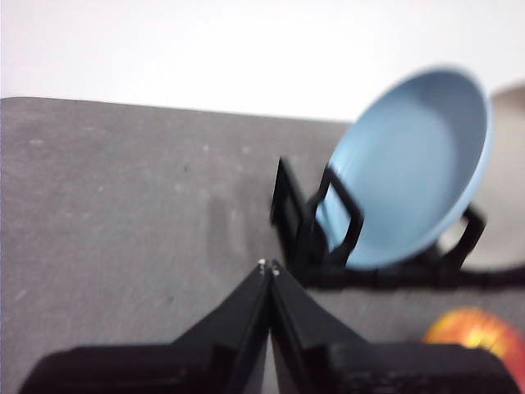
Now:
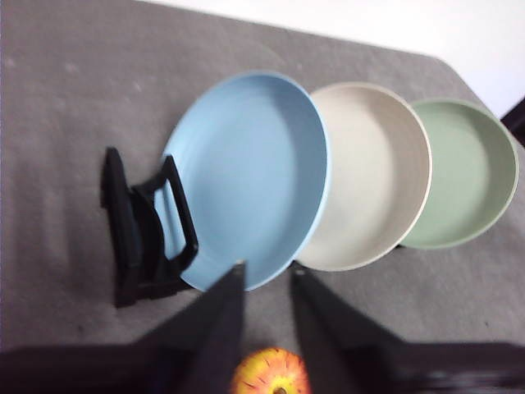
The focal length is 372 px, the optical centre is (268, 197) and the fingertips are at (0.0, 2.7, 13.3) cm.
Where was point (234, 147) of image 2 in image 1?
[390, 155]
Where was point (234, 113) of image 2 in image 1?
[389, 124]
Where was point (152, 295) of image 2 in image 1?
[320, 283]
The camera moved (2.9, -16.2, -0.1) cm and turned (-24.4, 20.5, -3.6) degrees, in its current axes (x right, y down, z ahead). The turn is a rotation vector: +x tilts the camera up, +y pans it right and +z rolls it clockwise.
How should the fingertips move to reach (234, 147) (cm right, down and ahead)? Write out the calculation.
In image 1: (390, 155)
Lens distortion: small
With the camera's turn undone = (390, 155) rotated by (24.4, -20.5, 3.6) degrees = (266, -14)
Parallax in y = -14 - 147 = -161 px
Pixels from centre = -14 - 197 = -211 px
Depth = (focal length * move down - pixels from centre * move ahead) / parallax = (372 * (-16.2) - (-211) * (-0.1)) / (-161) = (-6026.4 - 21.1) / (-161) = -6047.5 / (-161) = 37.6 cm
Right of the camera = (x - centre x) * depth / focal length = (234 - 268) * 37.6 / 372 = -3.4 cm
Down from the camera = (y - centre y) * depth / focal length = (147 - 197) * 37.6 / 372 = -5.1 cm
From the fingertips = (right, down, depth) - fingertips = (-3.4, -5.1, 37.6) - (0.0, 2.7, 13.3) = (-3.4, -7.8, 24.3) cm
Is that point where the fingertips would close? no
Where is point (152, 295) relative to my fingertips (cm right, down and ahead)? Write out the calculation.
In image 1: (320, 283)
Lens distortion: small
With the camera's turn undone = (320, 283) rotated by (24.4, -20.5, 3.6) degrees = (183, 119)
Parallax in y = 119 - 295 = -176 px
Pixels from centre = 119 - 197 = -78 px
Depth = (focal length * move down - pixels from centre * move ahead) / parallax = (372 * (-16.2) - (-78) * (-0.1)) / (-176) = (-6026.4 - 7.8) / (-176) = -6034.2 / (-176) = 34.3 cm
Right of the camera = (x - centre x) * depth / focal length = (152 - 268) * 34.3 / 372 = -10.7 cm
Down from the camera = (y - centre y) * depth / focal length = (295 - 197) * 34.3 / 372 = 9.0 cm
From the fingertips = (right, down, depth) - fingertips = (-10.7, 9.0, 34.3) - (0.0, 2.7, 13.3) = (-10.7, 6.3, 21.0) cm
Is that point where the fingertips would close? no
